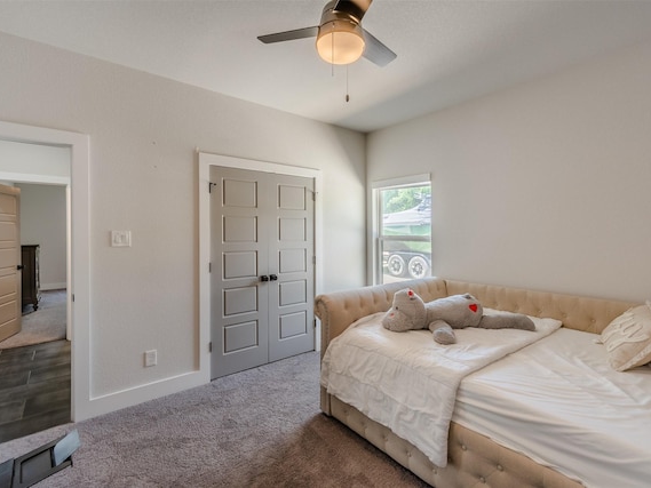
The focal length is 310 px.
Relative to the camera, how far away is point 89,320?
2351 millimetres

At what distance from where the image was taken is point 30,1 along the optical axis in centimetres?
180

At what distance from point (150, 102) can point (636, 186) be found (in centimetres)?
373

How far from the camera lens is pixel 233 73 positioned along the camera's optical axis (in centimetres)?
257

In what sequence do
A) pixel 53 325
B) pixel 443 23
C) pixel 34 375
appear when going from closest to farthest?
1. pixel 443 23
2. pixel 34 375
3. pixel 53 325

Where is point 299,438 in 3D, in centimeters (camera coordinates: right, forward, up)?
(-17, 205, -127)

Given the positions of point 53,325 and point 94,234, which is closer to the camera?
point 94,234

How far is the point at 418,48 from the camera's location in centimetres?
218

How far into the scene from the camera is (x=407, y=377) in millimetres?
1729

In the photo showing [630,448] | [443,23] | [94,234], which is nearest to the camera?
[630,448]

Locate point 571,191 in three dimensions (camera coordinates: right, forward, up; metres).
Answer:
(1.95, 2.44, 0.42)

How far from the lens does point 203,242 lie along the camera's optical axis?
284 centimetres

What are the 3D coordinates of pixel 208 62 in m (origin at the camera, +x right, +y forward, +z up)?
(-0.89, 2.41, 1.39)

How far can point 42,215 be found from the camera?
7319mm

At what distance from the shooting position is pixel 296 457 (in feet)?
6.14

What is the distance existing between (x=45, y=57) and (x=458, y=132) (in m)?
3.43

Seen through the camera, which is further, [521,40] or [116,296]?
[116,296]

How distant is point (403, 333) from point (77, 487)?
2.04 m

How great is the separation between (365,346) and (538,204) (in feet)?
6.40

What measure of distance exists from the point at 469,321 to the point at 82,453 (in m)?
2.69

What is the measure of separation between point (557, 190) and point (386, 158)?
1.89 m

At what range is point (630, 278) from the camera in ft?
7.19

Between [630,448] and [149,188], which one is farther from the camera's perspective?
[149,188]
